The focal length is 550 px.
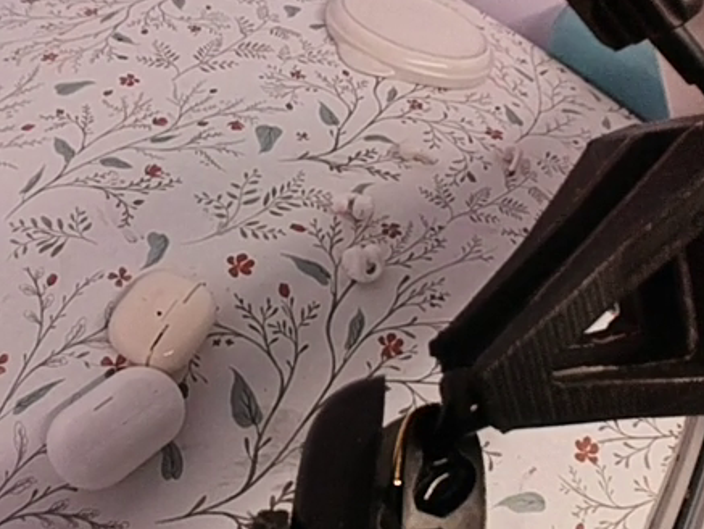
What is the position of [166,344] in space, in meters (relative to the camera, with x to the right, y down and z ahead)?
(-0.085, 0.037, 0.241)

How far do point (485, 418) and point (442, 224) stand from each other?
278 millimetres

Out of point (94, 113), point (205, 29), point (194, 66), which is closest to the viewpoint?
point (94, 113)

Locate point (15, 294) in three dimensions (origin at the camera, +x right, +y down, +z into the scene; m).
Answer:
(-0.178, 0.017, 0.254)

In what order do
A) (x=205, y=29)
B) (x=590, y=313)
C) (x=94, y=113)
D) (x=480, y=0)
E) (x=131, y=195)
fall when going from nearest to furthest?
(x=590, y=313)
(x=131, y=195)
(x=94, y=113)
(x=205, y=29)
(x=480, y=0)

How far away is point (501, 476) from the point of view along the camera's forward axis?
265 mm

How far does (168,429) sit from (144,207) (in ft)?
0.489

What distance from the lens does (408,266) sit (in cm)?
34.1

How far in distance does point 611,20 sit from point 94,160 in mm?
316

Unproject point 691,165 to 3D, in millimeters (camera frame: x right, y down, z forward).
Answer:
(71, -20, 99)

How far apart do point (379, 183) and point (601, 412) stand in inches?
11.64

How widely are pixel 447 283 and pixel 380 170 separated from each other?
0.104m

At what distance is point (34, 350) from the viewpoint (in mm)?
239

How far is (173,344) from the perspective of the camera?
24.3cm

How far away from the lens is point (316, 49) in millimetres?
487

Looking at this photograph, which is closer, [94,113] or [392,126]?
[94,113]

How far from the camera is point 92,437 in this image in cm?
20.1

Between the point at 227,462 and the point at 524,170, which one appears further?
the point at 524,170

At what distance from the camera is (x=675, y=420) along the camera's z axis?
31.7 cm

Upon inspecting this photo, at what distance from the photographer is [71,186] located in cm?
31.0

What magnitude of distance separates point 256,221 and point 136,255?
78 millimetres

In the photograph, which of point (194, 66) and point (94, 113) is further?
point (194, 66)

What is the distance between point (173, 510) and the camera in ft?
0.701
